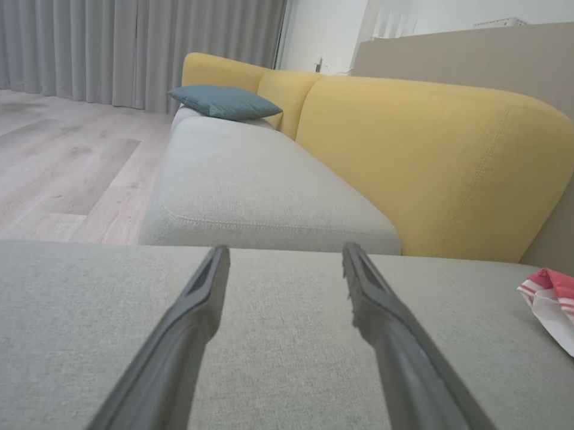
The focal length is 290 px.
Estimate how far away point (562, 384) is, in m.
0.266
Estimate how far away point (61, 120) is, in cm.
214.7
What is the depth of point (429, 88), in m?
0.773
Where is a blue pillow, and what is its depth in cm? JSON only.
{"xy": [232, 103], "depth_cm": 152.4}
